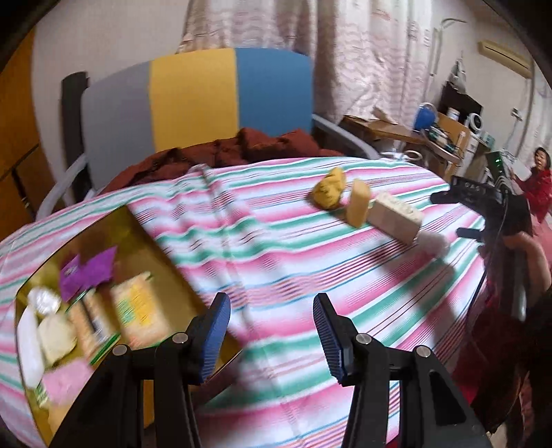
Query: Between point <339, 226> and the gold tray at <145, 238>, what's the distance in cm? Just the number.
Result: 31.5
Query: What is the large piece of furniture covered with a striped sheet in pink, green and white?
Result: A bed
Query: Depth reading at point <212, 130> in cm? Just the number.
Result: 81.2
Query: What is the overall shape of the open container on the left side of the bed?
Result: Rectangular
Query: In this image, which is closer: the gold tray at <145, 238> or the snacks at <100, 310>?
Result: snacks
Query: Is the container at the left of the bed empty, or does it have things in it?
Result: It has things in it
